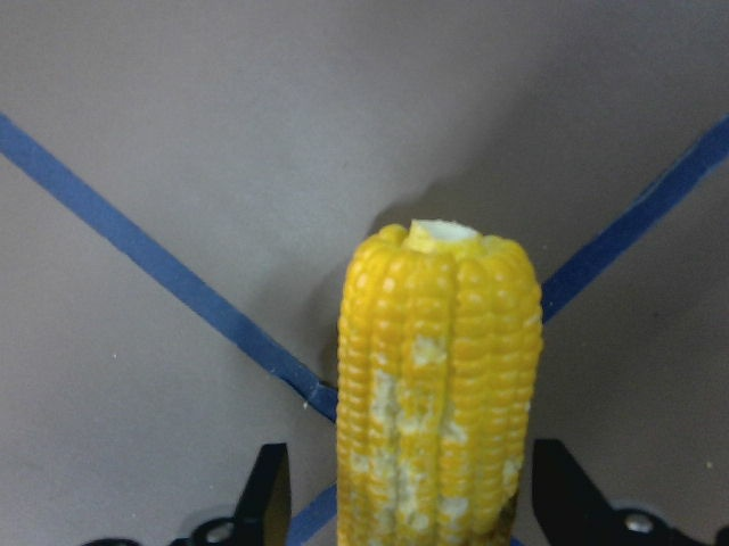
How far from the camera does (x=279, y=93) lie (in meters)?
0.149

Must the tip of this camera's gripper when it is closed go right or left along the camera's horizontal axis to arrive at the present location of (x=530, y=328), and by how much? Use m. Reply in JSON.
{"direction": "right", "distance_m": 0.025}

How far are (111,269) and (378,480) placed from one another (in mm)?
104

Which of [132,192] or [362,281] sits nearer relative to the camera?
[362,281]

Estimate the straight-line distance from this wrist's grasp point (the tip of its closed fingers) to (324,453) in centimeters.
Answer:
3.4

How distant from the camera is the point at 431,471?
0.408 ft

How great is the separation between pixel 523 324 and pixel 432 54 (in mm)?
78

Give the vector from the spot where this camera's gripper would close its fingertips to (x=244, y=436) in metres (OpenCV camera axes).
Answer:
(-0.054, -0.003, 0.020)

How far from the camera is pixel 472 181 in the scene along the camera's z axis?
0.154 m

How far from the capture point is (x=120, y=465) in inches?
7.28

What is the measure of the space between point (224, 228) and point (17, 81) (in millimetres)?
71

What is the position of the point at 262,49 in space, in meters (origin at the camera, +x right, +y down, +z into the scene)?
(-0.029, -0.062, 0.146)

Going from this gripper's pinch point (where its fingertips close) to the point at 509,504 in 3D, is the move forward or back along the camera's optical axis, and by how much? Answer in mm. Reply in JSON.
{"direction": "back", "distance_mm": 24}

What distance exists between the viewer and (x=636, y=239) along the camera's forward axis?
6.15 inches

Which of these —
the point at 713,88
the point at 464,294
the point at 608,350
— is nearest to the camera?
the point at 464,294

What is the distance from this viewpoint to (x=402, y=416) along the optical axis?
0.123 meters

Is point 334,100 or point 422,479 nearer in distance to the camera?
point 422,479

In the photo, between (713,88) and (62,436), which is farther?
(62,436)

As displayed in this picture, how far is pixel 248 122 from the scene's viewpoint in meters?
0.151

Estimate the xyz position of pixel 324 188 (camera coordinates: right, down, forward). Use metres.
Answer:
(-0.013, -0.026, 0.156)

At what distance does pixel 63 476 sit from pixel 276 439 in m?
0.079

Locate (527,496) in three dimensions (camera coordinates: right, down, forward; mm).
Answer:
(55, 76, 181)

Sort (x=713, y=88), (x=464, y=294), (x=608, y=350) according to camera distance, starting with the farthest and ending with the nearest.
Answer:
(x=608, y=350) > (x=713, y=88) > (x=464, y=294)

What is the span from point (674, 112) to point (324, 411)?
0.453ft

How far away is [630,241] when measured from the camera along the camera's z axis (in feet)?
0.514

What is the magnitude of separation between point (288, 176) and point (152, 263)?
0.051 m

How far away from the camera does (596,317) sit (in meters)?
0.163
